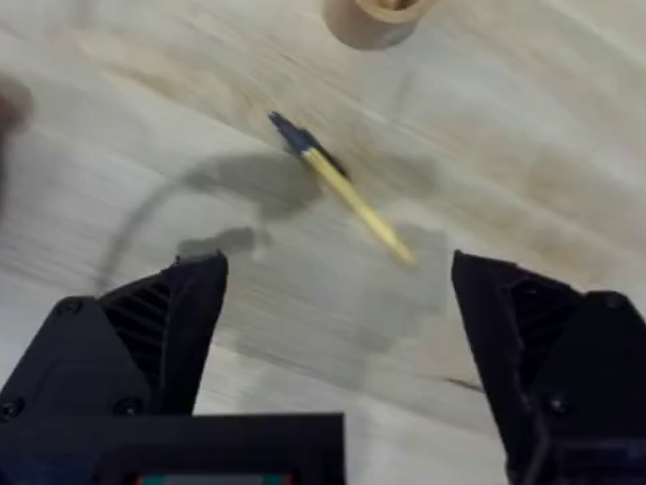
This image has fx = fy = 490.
<question>What distance separates the yellow pen at x=345, y=190 from the camera? Use cm.</question>
<answer>Maybe 33.2 cm.</answer>
<question>What's the distance to the surface at x=111, y=208 from the camera position? Use cm.</question>
<answer>I'd estimate 30.8 cm.</answer>
<question>I'd like the distance from the camera to the surface at x=378, y=123. Use cm.</question>
<answer>Maybe 34.1 cm.</answer>
<question>what depth is the surface at x=20, y=247 at
Use cm.</question>
<answer>Depth: 29.9 cm.</answer>
